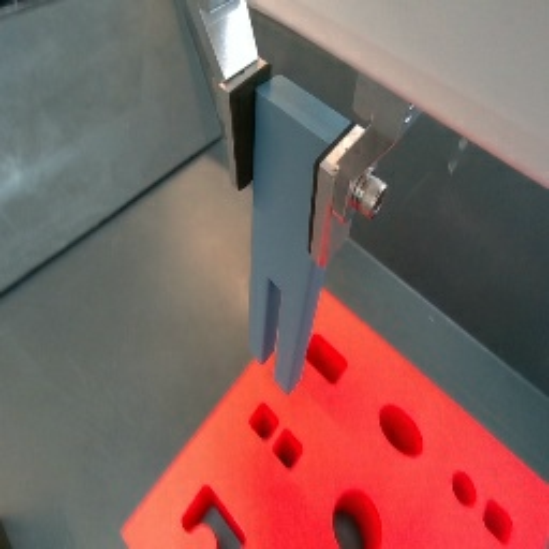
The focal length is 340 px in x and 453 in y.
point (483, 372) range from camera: 0.357 meters
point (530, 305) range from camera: 0.330 meters
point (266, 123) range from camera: 0.133 meters
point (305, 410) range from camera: 0.275 meters
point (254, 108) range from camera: 0.135 meters
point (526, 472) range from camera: 0.259 meters
